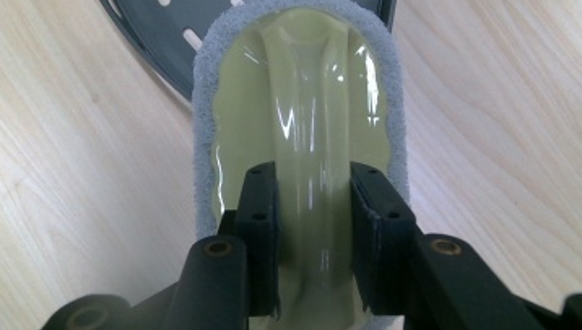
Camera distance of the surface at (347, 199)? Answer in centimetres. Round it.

9 cm.

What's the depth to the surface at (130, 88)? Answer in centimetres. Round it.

24 cm.

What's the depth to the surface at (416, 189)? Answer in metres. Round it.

0.25 m.

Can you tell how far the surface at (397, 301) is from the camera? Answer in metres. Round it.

0.08 m.

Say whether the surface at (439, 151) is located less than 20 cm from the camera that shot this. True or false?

False.

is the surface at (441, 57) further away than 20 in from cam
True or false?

False.

